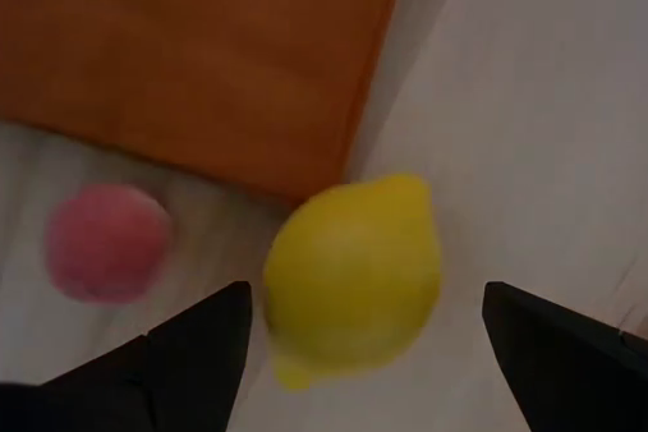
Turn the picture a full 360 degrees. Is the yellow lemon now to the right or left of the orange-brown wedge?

Right.

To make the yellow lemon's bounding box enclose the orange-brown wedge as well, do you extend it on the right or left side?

Left.

